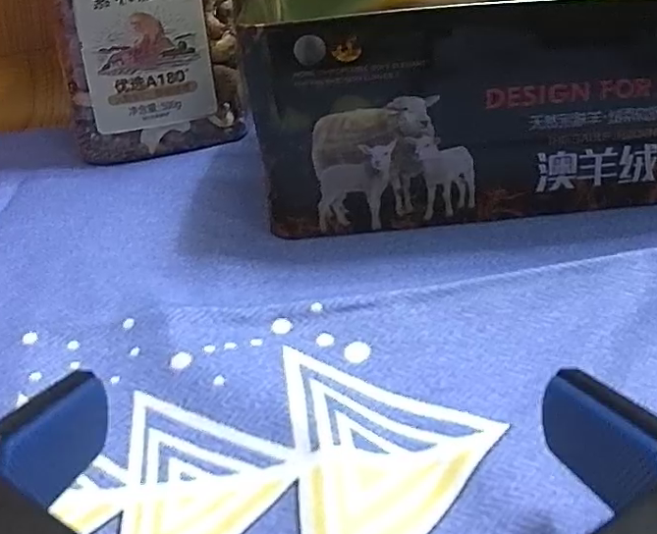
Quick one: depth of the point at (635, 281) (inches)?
Around 8.5 inches.
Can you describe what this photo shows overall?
A dark box printed with sheep and a clear container of nuts with a white label stand on a blue cloth. The cloth has white and yellow triangles and white dots on it. Two blue-tipped gripper fingers reach in from the lower left and right edges.
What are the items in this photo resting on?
They are resting on a blue cloth with a white and yellow pattern.
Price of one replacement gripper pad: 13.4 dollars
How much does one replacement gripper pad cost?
13.4 dollars
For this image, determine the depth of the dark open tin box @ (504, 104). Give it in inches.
Around 9.7 inches.
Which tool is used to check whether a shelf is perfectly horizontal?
A spirit level
